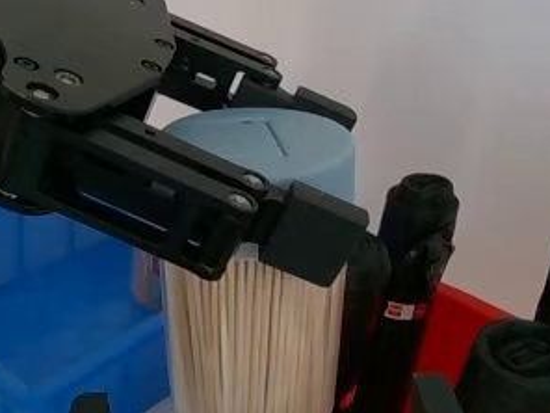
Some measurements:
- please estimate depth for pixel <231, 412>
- About 18.6 centimeters.
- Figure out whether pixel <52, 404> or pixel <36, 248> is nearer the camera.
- Pixel <52, 404> is closer to the camera.
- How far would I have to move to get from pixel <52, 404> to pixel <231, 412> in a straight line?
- Approximately 19.7 centimeters.
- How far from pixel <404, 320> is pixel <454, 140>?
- 18.6 centimeters
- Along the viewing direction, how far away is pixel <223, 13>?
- Around 64.4 centimeters.
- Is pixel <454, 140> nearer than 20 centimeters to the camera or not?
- No.
